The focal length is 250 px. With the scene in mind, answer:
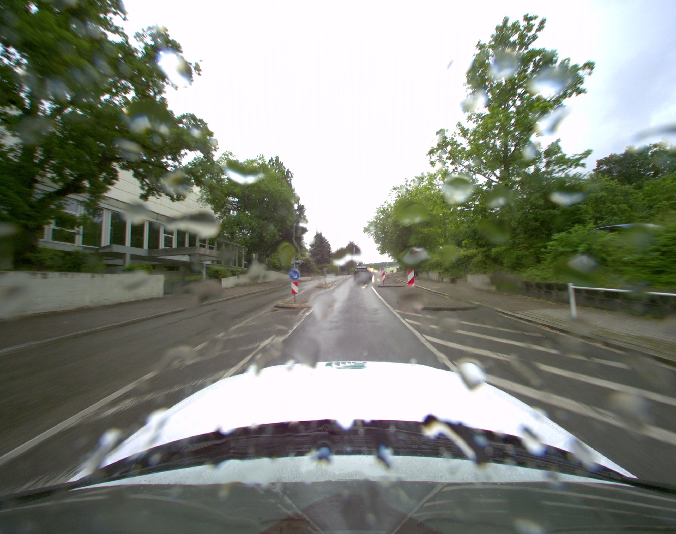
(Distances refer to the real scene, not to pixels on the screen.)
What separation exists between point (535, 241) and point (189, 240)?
1256 inches

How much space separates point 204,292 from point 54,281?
849 centimetres

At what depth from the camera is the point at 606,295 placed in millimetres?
6929

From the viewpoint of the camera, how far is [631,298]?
6.27 metres

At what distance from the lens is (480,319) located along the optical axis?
22.7 ft

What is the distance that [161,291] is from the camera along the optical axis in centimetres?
1363

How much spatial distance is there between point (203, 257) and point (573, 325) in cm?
2009

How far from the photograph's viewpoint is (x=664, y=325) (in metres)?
5.07

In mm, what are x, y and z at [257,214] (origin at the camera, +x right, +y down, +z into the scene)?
(-8258, -4879, 24628)

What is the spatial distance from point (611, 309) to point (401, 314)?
5.46 m

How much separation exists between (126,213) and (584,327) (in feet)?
87.8

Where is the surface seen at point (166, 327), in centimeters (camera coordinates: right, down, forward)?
(-470, 165, 676)

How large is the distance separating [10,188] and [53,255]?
2681 mm

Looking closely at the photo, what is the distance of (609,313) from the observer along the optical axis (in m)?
6.28

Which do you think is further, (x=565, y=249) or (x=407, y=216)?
(x=407, y=216)

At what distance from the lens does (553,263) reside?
980 cm

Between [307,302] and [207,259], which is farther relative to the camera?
[207,259]

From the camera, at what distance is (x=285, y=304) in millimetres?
9926

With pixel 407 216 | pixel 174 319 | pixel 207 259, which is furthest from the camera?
pixel 407 216

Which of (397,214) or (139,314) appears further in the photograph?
(397,214)

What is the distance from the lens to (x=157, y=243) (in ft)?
92.1

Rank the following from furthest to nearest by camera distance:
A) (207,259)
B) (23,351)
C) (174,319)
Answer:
(207,259)
(174,319)
(23,351)

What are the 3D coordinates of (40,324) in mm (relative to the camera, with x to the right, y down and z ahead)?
(-8343, 1617, 6992)
